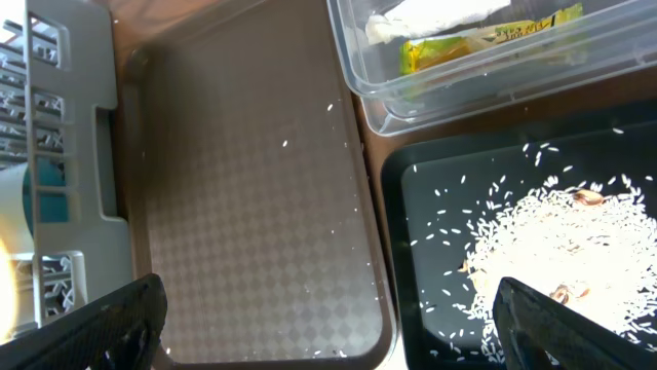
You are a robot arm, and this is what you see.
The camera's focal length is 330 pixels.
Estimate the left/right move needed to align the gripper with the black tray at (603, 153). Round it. right: 8 inches
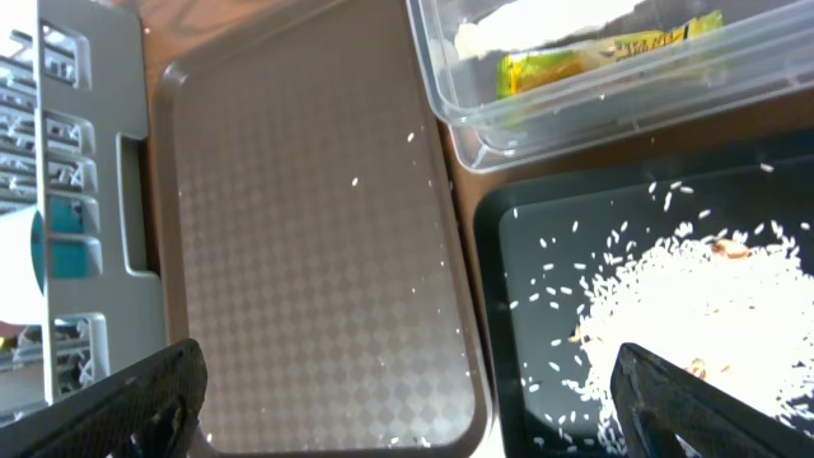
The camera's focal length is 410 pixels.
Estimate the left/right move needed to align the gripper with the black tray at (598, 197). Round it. right: 5 inches
